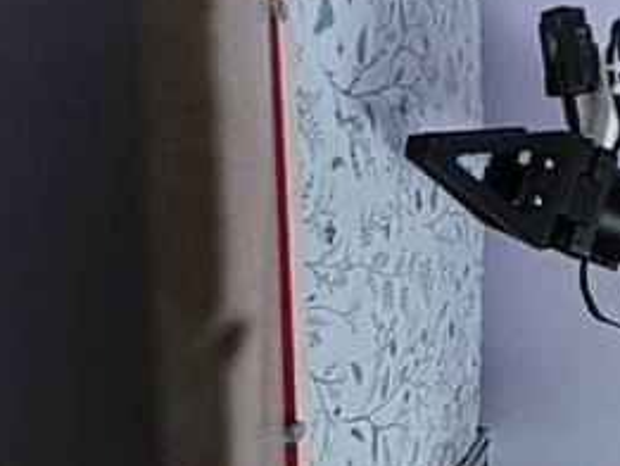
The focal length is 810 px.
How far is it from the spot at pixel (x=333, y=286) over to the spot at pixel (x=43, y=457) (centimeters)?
24.9 centimeters or so.

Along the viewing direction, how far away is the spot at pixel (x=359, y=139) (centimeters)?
The camera is 46.9 centimeters from the spot at pixel (x=359, y=139).

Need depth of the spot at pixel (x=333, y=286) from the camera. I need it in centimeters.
43.3 centimeters, roughly.

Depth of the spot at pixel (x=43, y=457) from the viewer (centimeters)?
20.1 centimeters from the camera.

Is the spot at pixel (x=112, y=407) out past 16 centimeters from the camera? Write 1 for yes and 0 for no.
1

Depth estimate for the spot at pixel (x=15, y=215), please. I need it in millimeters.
Depth: 195 millimeters.

